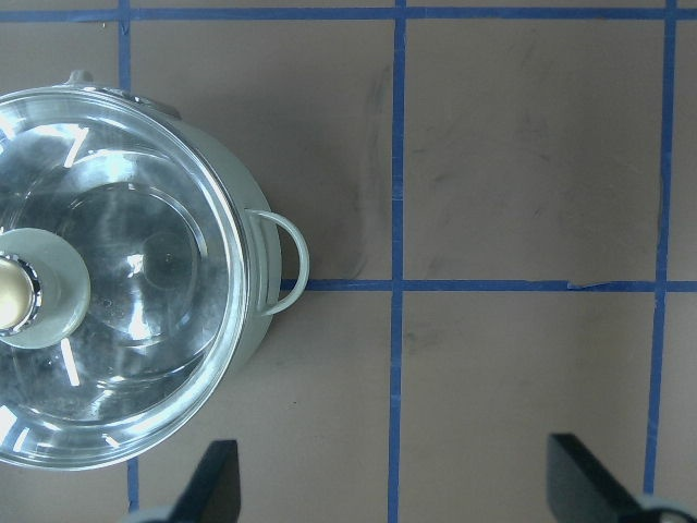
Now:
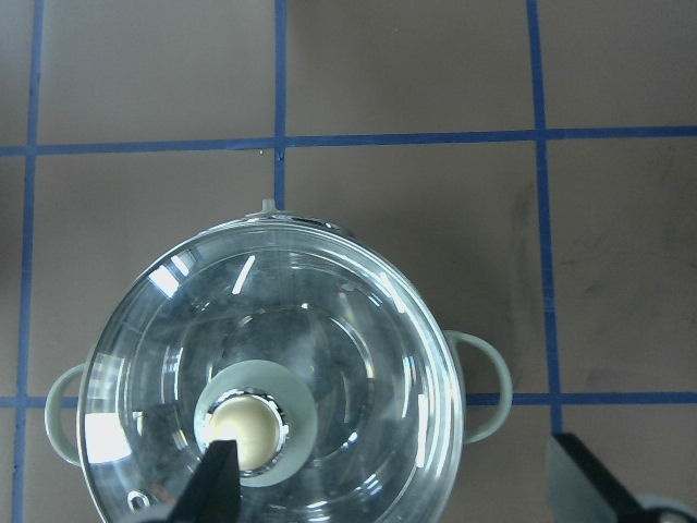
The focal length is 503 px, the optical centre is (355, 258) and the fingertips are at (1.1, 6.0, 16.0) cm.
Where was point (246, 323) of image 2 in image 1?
[80, 197]
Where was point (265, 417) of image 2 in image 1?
[21, 282]
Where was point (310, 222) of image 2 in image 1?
[110, 94]
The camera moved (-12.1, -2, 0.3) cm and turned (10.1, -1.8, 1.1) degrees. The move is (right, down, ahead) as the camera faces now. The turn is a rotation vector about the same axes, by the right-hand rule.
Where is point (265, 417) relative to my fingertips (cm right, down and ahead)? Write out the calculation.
In image 1: (21, 282)
Lens distortion: small
With the camera's turn undone = (21, 282) rotated by (-10.1, 1.8, -1.1) degrees = (37, 378)
Shift in x = 37 - 265 = -228 px
Pixels from centre = 37 - 355 = -318 px
Depth = (focal length × move right - pixels from centre × move ahead) / shift = (503 × (-12.1) - (-318) × 0.3) / (-228) = (-6086.3 - (-95.4)) / (-228) = -5990.9 / (-228) = 26.3 cm
Right of the camera = (x - centre x) × depth / focal length = (265 - 355) × 26.3 / 503 = -4.7 cm
Down from the camera = (y - centre y) × depth / focal length = (417 - 258) × 26.3 / 503 = 8.3 cm
Offset = (right, down, depth) - fingertips = (-4.7, 8.3, 26.3) - (1.1, 6.0, 16.0) = (-5.8, 2.3, 10.3) cm
Would closing now pinch that exact spot? no
